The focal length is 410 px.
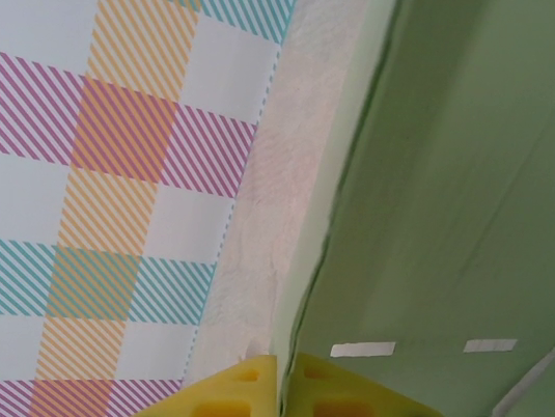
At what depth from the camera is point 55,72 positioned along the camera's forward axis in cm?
37.1

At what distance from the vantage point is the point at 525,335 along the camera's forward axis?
0.112m

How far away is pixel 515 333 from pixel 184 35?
384 mm

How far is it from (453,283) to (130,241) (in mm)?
406

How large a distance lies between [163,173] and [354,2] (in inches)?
9.87

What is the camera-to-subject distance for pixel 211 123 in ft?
1.430

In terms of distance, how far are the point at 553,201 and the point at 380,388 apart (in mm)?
63

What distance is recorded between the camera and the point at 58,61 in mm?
369

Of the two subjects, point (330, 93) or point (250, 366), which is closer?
point (250, 366)

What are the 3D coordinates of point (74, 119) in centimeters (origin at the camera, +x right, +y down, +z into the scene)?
(-19.4, -8.5, 38.9)

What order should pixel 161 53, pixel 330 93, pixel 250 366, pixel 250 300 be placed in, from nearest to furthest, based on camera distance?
pixel 250 366
pixel 330 93
pixel 250 300
pixel 161 53

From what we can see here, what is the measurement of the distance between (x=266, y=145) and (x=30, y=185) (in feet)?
0.763

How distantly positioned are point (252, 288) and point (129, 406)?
293 mm

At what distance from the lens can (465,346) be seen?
0.360 feet

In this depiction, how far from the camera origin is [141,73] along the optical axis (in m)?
0.396

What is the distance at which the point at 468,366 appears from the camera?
0.372ft

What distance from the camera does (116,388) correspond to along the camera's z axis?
0.507 m

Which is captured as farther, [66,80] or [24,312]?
[24,312]

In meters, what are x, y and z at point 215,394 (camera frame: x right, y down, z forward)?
(-0.011, 0.033, 0.070)

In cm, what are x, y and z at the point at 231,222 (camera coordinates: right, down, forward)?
(-4.9, 1.5, 44.2)

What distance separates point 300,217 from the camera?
31.6 centimetres

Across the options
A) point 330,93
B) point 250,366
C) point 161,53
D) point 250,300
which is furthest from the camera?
point 161,53

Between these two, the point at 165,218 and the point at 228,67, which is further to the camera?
the point at 165,218
